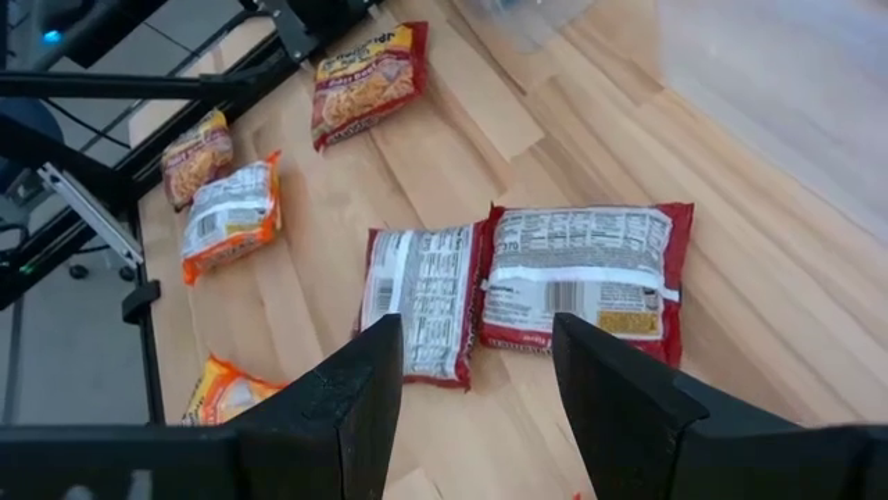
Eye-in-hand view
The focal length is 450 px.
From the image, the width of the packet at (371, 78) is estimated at 5.2 in.
